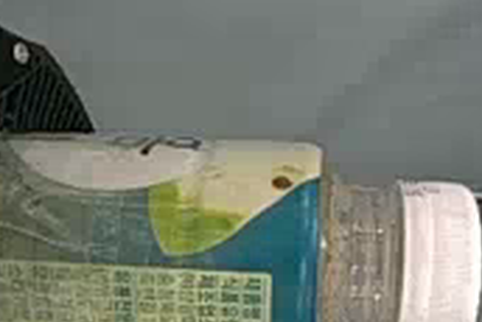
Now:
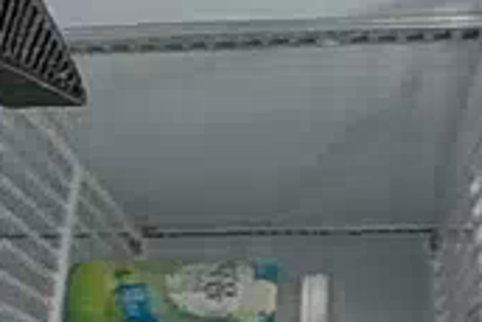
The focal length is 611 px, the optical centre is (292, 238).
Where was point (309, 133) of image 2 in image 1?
[348, 35]
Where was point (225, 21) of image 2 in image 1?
out of view
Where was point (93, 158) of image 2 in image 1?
out of view
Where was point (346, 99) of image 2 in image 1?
out of view
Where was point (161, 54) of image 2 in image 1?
out of view
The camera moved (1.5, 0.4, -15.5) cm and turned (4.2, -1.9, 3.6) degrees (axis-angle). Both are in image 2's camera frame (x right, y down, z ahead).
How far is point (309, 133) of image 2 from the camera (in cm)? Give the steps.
Same point in image 1: (348, 35)
Lens distortion: small
Without the rotation = (348, 35) rotated by (-4.2, 1.9, -3.6) degrees = (356, 79)
Disparity in y = 79 - 133 = -54 px
Pixels from centre = 79 - 238 = -159 px
Depth = (focal length * move down - pixels from centre * move ahead) / disparity = (611 * 0.4 - (-159) * (-15.5)) / (-54) = (244.4 - 2464.5) / (-54) = -2220.1 / (-54) = 41.1 cm
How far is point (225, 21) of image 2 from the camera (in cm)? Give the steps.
Same point in image 1: out of view, so can't triangulate
Depth ~ 31.0 cm
